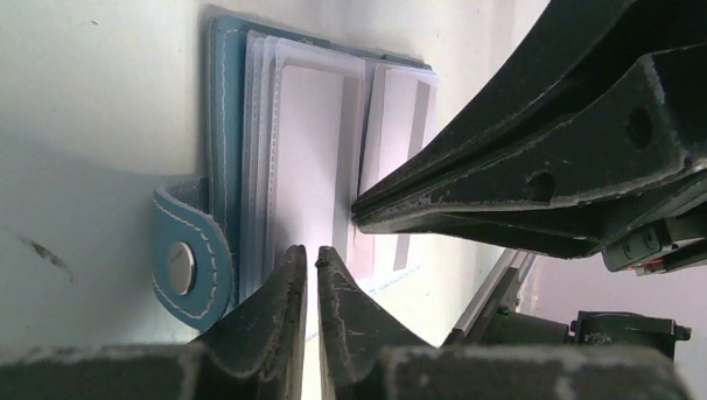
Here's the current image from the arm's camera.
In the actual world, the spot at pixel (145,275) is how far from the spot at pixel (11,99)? Approximately 2.0 in.
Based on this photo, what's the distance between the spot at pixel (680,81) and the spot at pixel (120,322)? Approximately 4.8 in.
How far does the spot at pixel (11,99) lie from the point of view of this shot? Approximately 3.4 in.
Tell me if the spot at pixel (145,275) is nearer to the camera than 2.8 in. No.
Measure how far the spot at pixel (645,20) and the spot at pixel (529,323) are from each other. Approximately 15.3 in.
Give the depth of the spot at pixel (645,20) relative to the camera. Approximately 4.0 in.
